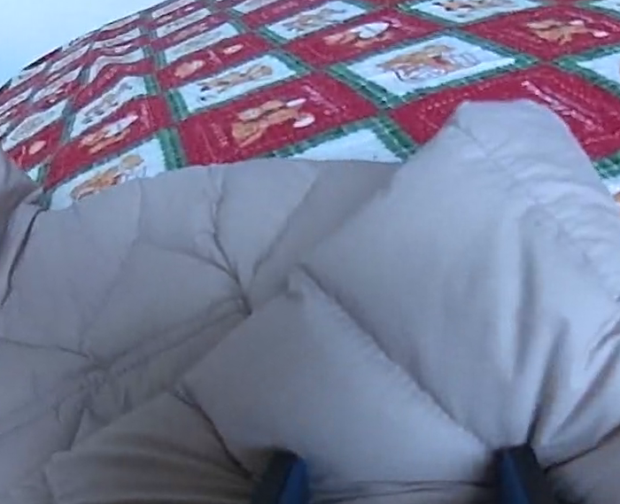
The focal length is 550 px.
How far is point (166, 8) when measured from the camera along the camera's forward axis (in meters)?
0.825

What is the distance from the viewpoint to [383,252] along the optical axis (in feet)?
0.395

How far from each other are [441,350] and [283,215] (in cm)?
7.9

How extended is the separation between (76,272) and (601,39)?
0.296m

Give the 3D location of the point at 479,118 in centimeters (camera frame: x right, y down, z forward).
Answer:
(4.3, -3.6, 13.4)

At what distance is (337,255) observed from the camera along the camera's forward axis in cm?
12.7

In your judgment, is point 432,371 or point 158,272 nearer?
point 432,371

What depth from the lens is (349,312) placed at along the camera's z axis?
0.117 m

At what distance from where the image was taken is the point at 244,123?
28.9cm

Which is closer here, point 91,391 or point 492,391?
point 492,391

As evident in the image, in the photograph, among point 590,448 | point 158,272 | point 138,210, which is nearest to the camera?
point 590,448

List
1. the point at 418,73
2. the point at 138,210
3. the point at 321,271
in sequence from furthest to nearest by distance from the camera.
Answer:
1. the point at 418,73
2. the point at 138,210
3. the point at 321,271

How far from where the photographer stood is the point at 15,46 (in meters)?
1.569

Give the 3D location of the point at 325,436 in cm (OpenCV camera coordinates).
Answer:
(0.3, 3.7, 10.7)

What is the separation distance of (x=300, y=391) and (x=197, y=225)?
8.3 cm

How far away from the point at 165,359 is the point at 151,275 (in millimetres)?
35

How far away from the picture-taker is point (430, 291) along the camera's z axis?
11.1 centimetres

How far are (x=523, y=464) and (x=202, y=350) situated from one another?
0.277 ft

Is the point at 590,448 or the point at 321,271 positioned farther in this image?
the point at 321,271

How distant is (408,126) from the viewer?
0.238m

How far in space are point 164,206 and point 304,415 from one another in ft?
0.339

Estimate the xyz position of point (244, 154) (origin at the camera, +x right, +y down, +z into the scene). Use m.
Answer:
(-0.032, -0.047, 0.257)

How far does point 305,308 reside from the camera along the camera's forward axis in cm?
12.0
